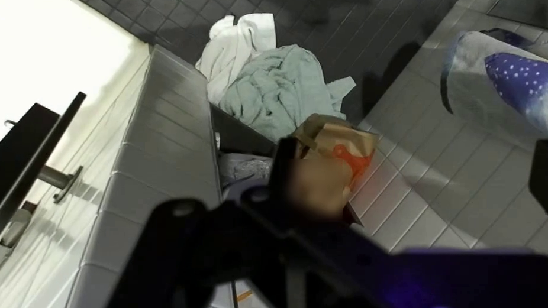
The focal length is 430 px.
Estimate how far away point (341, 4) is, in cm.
118.3
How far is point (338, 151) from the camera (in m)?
0.99
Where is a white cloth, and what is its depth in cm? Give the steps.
Location: (240, 40)
Edge pixels: (211, 27), (246, 63)
Size in the image = √((246 − 211)² + (63 − 27)²) = 50 px
True size ≈ 12.3 cm
Distance from the camera = focal length × true size / size in the image = 430 × 12.3 / 50 = 105.8 cm
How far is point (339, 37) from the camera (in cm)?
121.3
